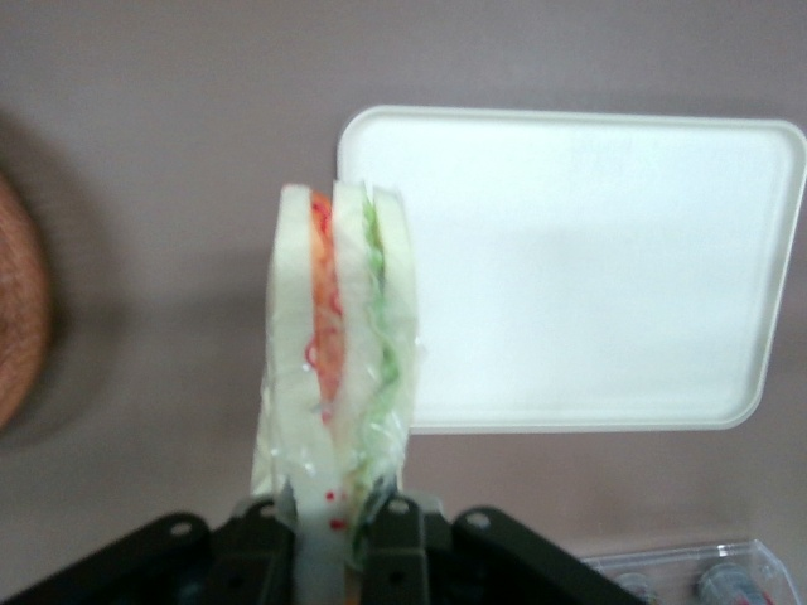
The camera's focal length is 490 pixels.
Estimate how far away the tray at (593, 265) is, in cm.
43.3
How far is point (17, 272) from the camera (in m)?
0.342
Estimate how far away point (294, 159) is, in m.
0.389
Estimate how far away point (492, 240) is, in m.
0.410
